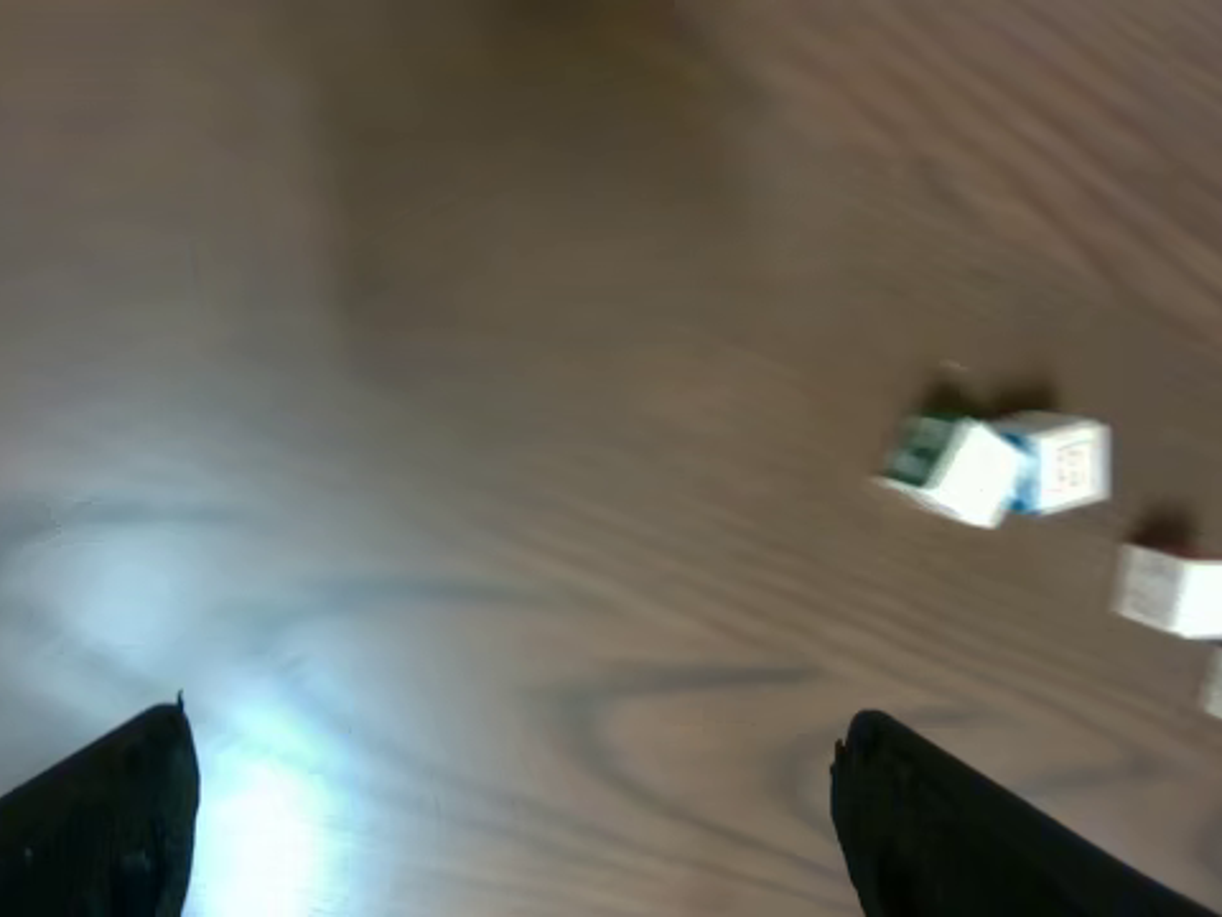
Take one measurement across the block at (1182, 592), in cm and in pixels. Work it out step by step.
Actual size ≈ 3.1 cm
Edges: (1177, 633), (1188, 558)
Apparent size = √((1188 - 1177)² + (633 - 558)²) = 76 px
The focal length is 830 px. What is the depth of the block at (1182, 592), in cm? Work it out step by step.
Depth = focal length × actual size / apparent size = 830 × 3.1 / 76 = 33.9 cm
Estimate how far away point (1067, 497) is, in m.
0.30
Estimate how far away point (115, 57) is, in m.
0.23
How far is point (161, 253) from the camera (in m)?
0.24
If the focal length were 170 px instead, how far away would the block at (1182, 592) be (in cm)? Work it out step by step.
Depth = focal length × actual size / apparent size = 170 × 3.1 / 76 = 6.9 cm
